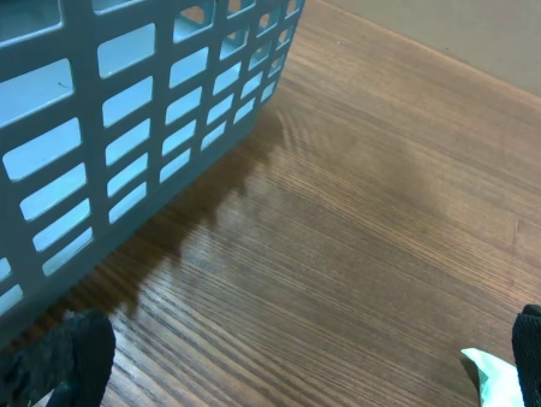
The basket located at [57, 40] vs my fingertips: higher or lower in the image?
Higher.
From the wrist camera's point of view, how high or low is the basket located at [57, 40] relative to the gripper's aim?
2.5 in up.
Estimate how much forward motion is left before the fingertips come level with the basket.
1.8 in.
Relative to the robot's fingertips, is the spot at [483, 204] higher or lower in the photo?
Higher.
